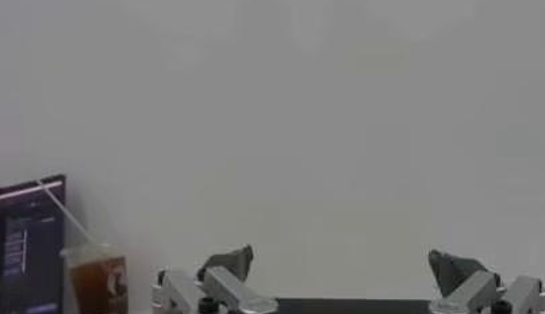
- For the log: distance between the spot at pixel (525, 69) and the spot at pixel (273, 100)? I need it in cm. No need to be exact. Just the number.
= 38
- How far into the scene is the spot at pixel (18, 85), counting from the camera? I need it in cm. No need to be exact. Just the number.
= 87
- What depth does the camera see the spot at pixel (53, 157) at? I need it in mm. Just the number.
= 845
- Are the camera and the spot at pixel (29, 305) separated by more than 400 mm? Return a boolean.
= True
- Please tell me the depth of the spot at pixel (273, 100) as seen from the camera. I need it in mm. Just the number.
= 718
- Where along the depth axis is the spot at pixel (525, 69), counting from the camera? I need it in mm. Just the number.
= 603
